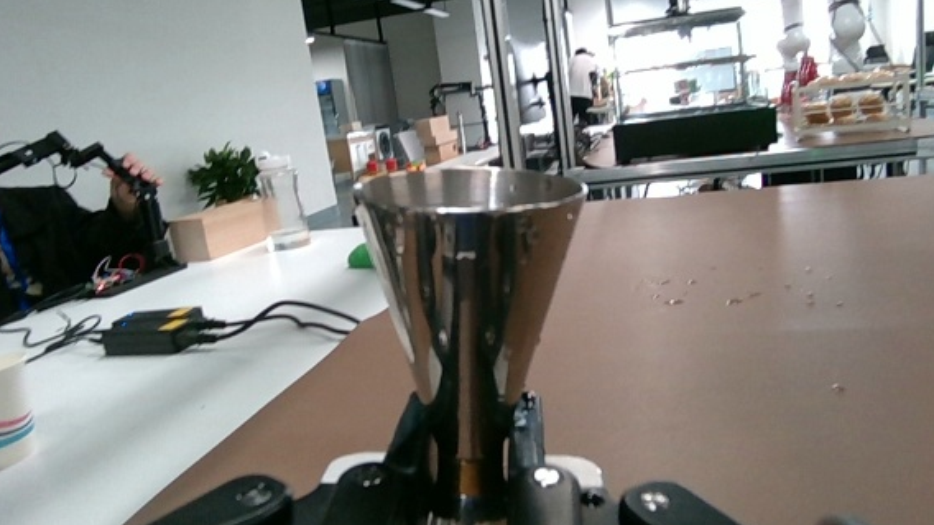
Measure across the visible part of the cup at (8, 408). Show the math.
True size: about 9.3 cm
Endpoints: (8, 354), (8, 466)
Apparent size = 466 - 354 = 112 px
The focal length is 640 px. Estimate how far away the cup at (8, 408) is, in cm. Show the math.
Depth = focal length * true size / apparent size = 640 * 9.3 / 112 = 53.1 cm
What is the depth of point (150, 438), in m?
0.550
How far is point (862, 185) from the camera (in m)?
1.199
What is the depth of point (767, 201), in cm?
117.3
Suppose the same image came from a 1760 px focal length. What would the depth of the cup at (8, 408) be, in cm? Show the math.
Depth = focal length * true size / apparent size = 1760 * 9.3 / 112 = 146.1 cm
